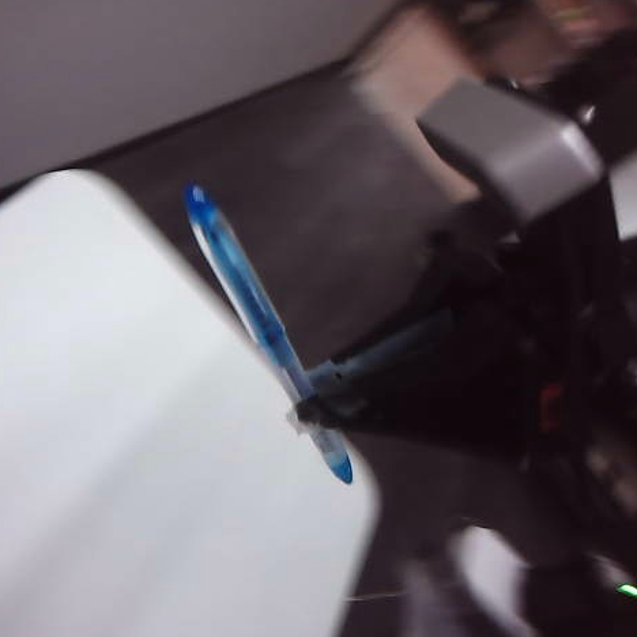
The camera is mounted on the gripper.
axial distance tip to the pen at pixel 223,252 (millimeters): 123
